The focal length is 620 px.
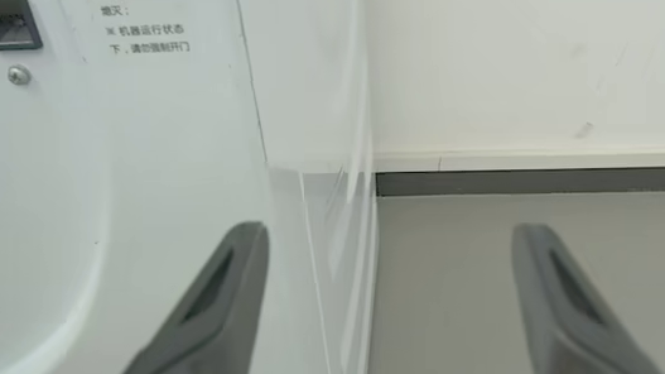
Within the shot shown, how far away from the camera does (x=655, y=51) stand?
802 mm

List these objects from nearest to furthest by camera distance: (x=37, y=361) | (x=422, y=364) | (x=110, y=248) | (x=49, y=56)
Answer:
(x=49, y=56), (x=110, y=248), (x=37, y=361), (x=422, y=364)

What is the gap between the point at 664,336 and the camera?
0.69 meters

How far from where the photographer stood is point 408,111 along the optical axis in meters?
0.91

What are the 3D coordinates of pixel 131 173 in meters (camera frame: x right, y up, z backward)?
(-0.084, 0.006, -0.269)

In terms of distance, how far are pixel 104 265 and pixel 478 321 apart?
21.28 inches

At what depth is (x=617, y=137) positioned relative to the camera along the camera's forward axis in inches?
34.41

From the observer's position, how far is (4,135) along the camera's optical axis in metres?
0.29

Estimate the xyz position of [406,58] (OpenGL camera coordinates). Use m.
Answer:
(0.103, 0.178, -0.864)

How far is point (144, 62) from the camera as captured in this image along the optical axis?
24.0cm

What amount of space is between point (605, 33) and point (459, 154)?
0.26m

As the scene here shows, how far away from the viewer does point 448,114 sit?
0.90 metres

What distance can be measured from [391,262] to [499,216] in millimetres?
182

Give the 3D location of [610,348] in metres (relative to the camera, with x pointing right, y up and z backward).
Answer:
(0.037, -0.022, -0.081)

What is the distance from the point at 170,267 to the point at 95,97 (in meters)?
0.09

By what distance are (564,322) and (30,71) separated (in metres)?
0.25

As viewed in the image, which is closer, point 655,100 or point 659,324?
point 659,324

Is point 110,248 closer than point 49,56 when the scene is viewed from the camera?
No

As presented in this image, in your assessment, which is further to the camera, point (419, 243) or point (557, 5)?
point (419, 243)

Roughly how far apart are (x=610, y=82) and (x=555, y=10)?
0.13 metres

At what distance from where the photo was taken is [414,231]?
90.2 centimetres

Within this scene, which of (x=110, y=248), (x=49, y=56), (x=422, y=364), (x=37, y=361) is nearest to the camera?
(x=49, y=56)

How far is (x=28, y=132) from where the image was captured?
11.35 inches
